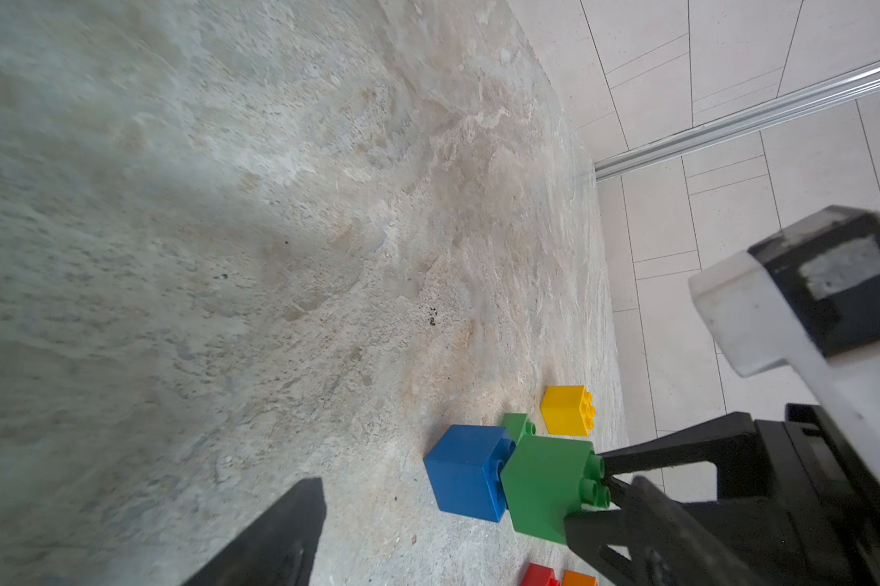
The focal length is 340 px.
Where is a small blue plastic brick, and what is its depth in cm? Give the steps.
Pixel: (468, 456)
Edge pixels: (425, 464), (499, 474)
Size in the image = sqrt((499 - 425)^2 + (474 - 464)^2) = 75 px
Physical size ≈ 3.8 cm
Depth = focal length * physical size / size in the image = 340 * 3.8 / 75 = 17.2 cm
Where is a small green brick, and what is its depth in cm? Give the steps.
Pixel: (554, 471)
Edge pixels: (502, 485), (608, 495)
Size in the image = sqrt((608 - 502)^2 + (495 - 485)^2) = 106 px
Physical size ≈ 5.0 cm
Depth = focal length * physical size / size in the image = 340 * 5.0 / 106 = 16.0 cm
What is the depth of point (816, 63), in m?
0.56
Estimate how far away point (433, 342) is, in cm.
20.0
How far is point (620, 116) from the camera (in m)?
0.65
